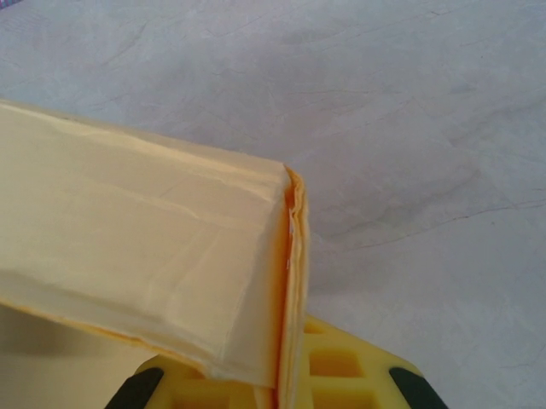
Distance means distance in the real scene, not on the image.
So how far is pixel (90, 107) from pixel (357, 106)? 9.9 in
So how far is pixel (77, 72) from pixel (261, 36)? 8.1 in
So how far is pixel (266, 100) from pixel (334, 235)? 4.5 in
closer one? pixel (357, 106) / pixel (261, 36) pixel (357, 106)
For this image, determine the depth of pixel (334, 235). 7.8 in
Estimate the camera's range to pixel (90, 107). 12.5 in
Please tell me whether pixel (266, 100) or pixel (421, 307) is farther from the camera. pixel (266, 100)
